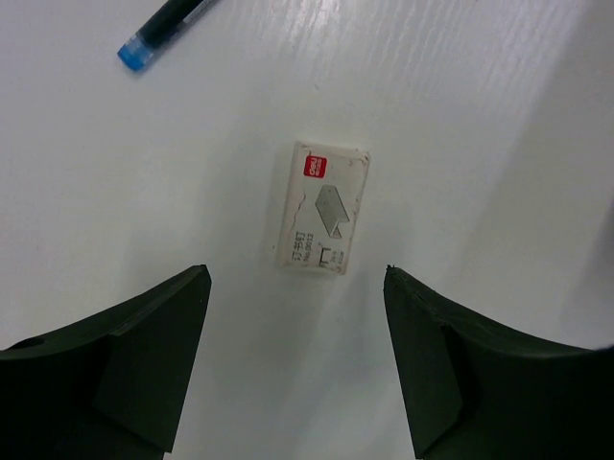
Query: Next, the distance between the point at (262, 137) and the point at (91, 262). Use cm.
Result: 10.1 cm.
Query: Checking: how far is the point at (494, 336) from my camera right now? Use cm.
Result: 7.9 cm.
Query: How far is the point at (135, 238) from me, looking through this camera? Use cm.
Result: 17.4 cm.
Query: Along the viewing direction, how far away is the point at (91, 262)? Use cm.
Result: 17.7 cm.
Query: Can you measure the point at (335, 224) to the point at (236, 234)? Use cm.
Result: 4.7 cm.
